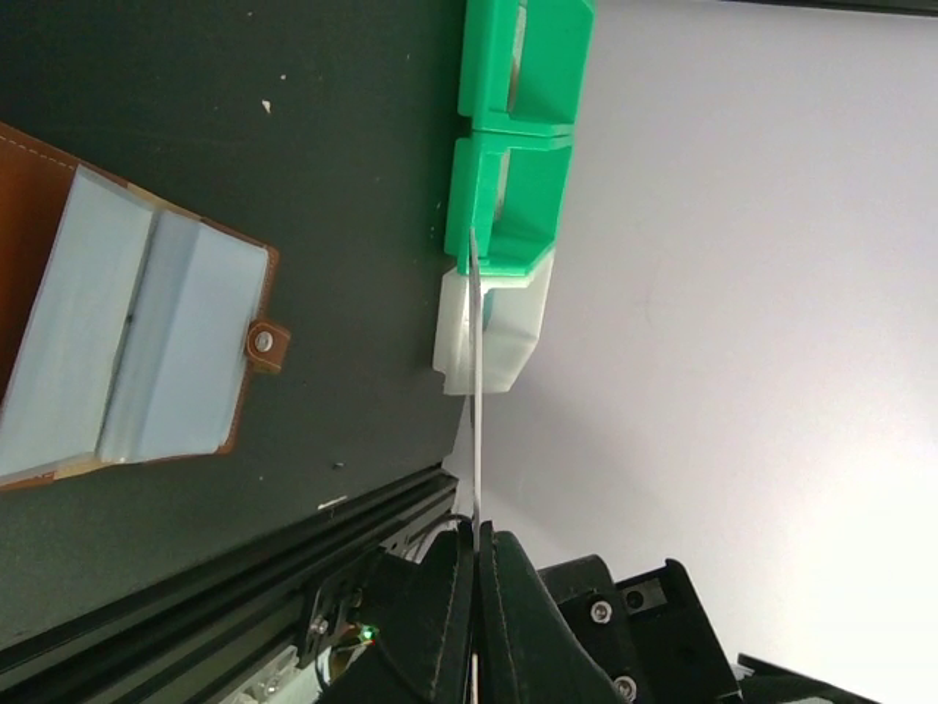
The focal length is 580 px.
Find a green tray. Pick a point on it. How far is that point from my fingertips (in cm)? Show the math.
Where the fingertips would meet: at (474, 555), depth ~ 9.6 cm
Green tray: at (516, 226), depth ~ 64.0 cm
Ahead = object depth - fingertip depth = 64.0 - 9.6 = 54.4 cm
Right of the fingertips ~ 5.0 cm
Down from the fingertips ~ -17.8 cm
Straight-line distance = sqrt(ahead**2 + right**2 + down**2) = sqrt(54.4**2 + 5.0**2 + (-17.8)**2) = 57.5 cm
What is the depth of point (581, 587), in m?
0.17
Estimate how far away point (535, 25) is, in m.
0.56
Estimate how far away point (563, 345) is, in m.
0.79
